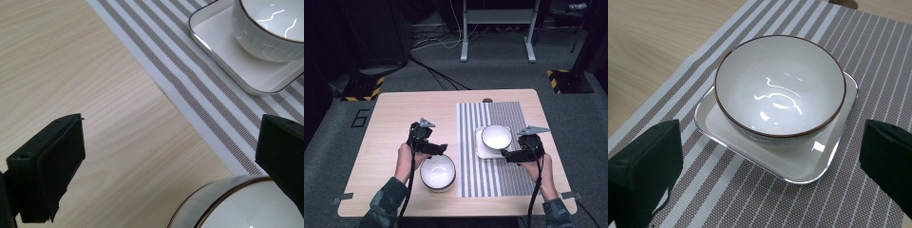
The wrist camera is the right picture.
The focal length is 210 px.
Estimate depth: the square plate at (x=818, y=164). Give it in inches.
8.1 inches
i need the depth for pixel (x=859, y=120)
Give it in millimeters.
238 millimeters
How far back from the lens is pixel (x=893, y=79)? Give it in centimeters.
26.6 centimeters
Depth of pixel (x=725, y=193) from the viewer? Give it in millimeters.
200 millimeters
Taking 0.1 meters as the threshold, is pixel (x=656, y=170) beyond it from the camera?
no
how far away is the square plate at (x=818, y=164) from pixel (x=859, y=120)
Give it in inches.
3.0 inches
